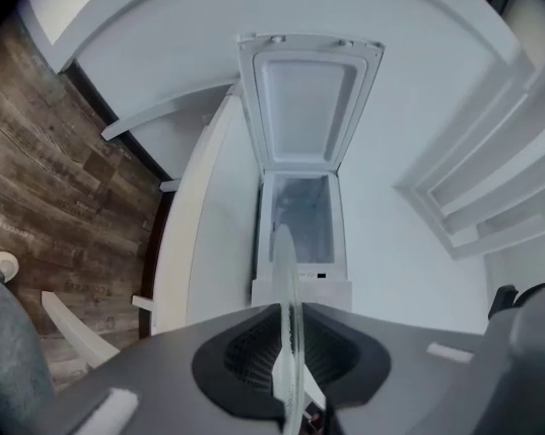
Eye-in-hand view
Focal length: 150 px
Q: Let me know the depth of the spot at <248, 177>.
A) 18.1 cm B) 12.4 cm C) 26.3 cm D) 38.2 cm
A: D) 38.2 cm
Q: Let me know the depth of the spot at <344, 327>.
A) 6.0 cm B) 23.0 cm C) 11.8 cm
A: A) 6.0 cm
Q: Let me know the depth of the spot at <316, 294>.
A) 31.4 cm B) 50.2 cm C) 80.3 cm
A: A) 31.4 cm
Q: Let me know the depth of the spot at <312, 251>.
A) 63.6 cm B) 132.7 cm
A: A) 63.6 cm
Q: Let me know the depth of the spot at <401, 152>.
A) 60.5 cm B) 31.8 cm C) 115.0 cm
A: A) 60.5 cm
Q: Let me know the depth of the spot at <418, 179>.
A) 49.6 cm B) 75.9 cm C) 32.4 cm
A: B) 75.9 cm
Q: Along the viewing direction, how far away is the spot at <310, 298>?
A) 31.1 cm B) 63.3 cm
A: A) 31.1 cm
